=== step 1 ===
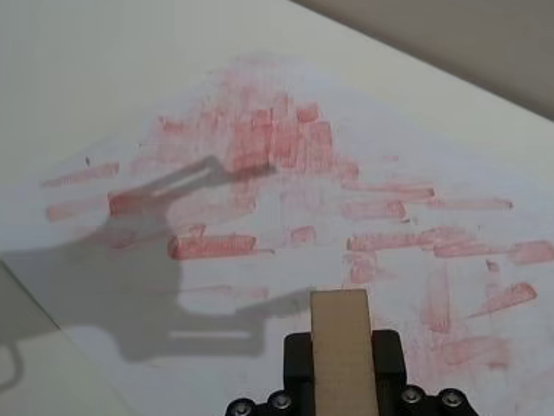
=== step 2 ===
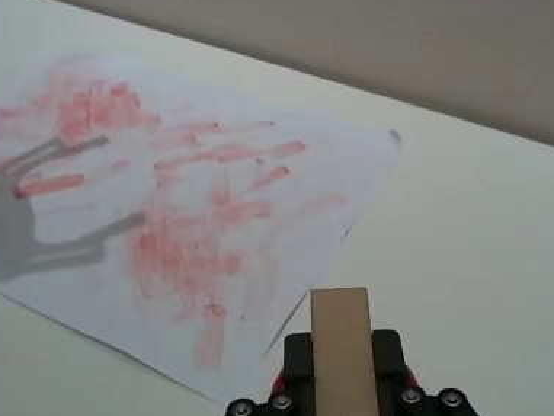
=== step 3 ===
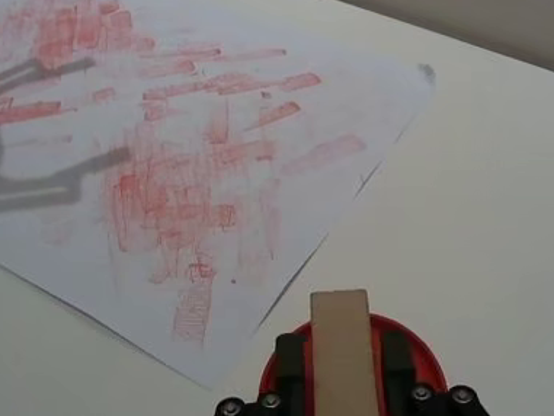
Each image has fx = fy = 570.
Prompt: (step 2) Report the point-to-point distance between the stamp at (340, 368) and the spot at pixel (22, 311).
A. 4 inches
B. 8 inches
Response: B

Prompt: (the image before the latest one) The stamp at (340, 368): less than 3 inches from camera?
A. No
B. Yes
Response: A

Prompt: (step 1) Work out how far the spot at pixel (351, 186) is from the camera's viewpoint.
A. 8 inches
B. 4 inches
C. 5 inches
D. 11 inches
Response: D

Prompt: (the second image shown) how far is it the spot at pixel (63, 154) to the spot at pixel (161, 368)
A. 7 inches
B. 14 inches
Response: A

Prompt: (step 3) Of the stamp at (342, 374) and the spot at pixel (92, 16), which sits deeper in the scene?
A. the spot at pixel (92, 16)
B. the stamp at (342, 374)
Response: A

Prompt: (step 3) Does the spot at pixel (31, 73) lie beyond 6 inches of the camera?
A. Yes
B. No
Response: A

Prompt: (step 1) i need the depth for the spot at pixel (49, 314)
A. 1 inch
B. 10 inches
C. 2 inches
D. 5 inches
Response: B

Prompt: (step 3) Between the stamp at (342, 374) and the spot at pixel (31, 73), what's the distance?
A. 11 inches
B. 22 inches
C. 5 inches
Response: A

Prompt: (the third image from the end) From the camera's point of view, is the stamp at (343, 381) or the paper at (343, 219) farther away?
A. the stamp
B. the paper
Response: B

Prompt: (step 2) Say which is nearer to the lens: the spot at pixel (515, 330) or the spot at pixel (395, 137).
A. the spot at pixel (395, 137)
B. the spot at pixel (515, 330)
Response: B

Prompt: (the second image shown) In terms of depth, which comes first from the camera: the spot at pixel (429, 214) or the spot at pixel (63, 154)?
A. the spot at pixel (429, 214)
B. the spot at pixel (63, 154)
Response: A

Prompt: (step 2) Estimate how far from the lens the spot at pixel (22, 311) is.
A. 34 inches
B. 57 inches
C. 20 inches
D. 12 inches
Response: D

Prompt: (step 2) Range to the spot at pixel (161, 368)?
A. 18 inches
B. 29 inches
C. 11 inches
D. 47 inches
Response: C

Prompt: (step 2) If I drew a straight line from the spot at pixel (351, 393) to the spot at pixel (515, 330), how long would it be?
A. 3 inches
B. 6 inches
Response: B

